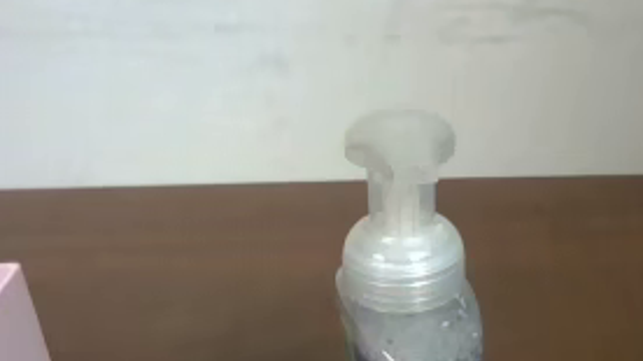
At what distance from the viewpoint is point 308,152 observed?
2.083 feet

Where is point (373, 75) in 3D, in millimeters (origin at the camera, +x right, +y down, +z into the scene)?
(43, -81, 602)

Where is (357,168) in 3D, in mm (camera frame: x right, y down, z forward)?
(32, -9, 636)

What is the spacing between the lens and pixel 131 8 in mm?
599

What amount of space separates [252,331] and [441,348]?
219 millimetres

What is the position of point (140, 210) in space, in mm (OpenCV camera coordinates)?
(-136, 25, 608)

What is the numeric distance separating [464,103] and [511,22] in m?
0.072

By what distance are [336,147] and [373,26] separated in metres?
0.103

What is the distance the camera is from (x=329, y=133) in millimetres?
626

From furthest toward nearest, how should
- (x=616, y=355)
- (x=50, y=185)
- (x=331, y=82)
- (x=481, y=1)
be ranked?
(x=50, y=185), (x=331, y=82), (x=481, y=1), (x=616, y=355)

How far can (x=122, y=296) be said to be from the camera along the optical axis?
19.21 inches

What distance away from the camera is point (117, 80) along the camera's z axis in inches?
24.56

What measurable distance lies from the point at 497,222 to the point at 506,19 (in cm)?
15.5

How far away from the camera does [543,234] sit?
20.68 inches

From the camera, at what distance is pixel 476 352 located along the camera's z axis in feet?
0.796

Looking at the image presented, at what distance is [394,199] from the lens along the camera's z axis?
23.5 cm

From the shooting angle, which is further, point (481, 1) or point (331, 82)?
point (331, 82)

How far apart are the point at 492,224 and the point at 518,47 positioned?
14.2 cm

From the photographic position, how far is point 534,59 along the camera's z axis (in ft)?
1.916

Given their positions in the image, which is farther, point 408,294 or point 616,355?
point 616,355

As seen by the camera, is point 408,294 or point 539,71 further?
point 539,71

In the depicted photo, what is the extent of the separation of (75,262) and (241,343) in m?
0.163

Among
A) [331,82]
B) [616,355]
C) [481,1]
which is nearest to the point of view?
[616,355]
